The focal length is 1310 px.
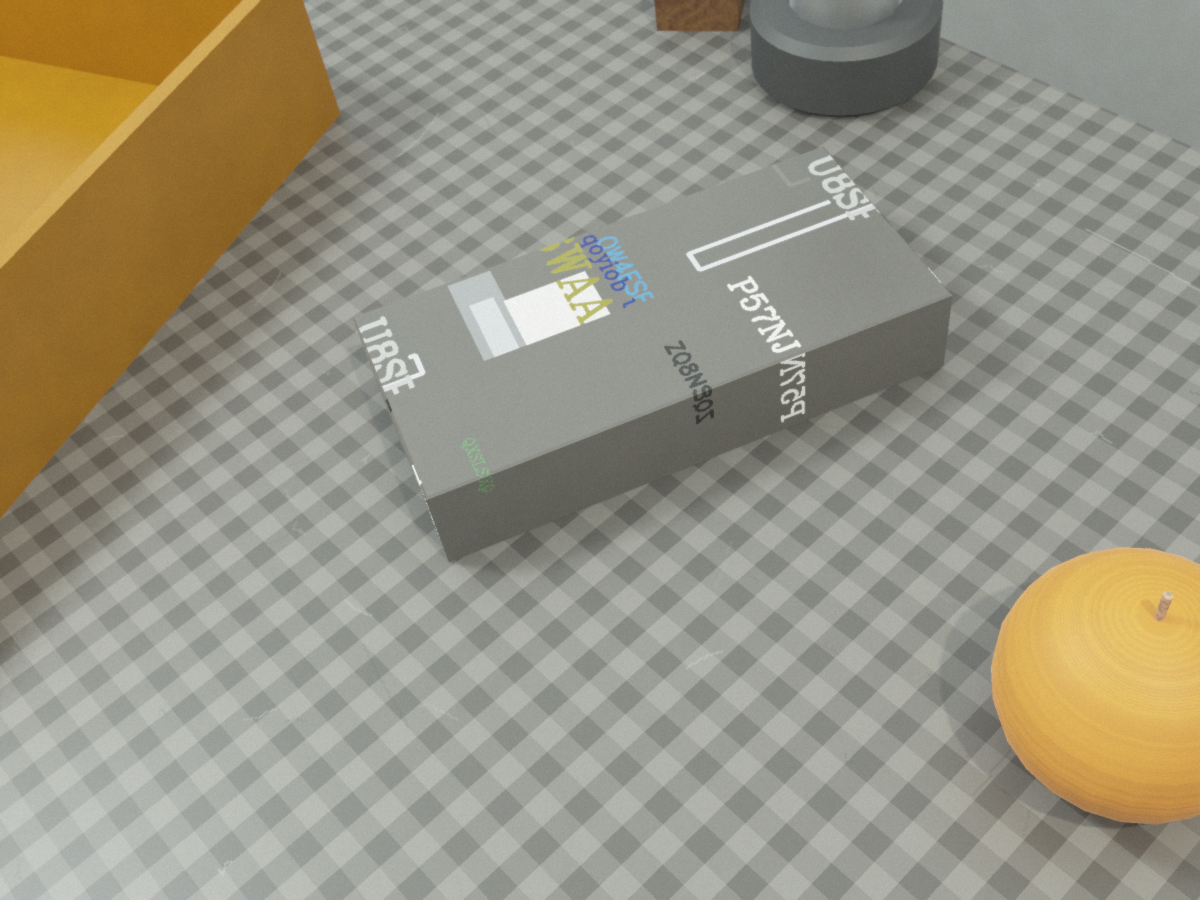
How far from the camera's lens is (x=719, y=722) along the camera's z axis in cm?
39.3

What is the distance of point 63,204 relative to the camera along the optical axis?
0.469 m

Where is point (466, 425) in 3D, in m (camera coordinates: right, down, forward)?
(-0.044, -0.008, 0.430)

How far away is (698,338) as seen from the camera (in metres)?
0.443

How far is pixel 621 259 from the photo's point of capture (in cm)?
47.2

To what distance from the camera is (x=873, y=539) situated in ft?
1.402

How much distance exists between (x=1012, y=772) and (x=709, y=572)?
0.364 feet

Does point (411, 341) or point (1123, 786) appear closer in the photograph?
point (1123, 786)

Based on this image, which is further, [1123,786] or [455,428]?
[455,428]

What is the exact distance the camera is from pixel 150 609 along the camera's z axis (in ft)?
1.458

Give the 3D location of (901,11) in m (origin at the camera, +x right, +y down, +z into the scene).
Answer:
(0.126, -0.184, 0.549)

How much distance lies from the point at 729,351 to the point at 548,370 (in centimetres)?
6.1

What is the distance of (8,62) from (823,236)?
447mm

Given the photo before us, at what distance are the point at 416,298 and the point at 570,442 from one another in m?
0.092

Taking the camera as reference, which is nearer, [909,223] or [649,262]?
[649,262]

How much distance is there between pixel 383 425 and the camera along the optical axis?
484mm

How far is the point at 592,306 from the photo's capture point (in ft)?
1.503

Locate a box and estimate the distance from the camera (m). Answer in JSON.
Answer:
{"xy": [649, 347], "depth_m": 0.443}
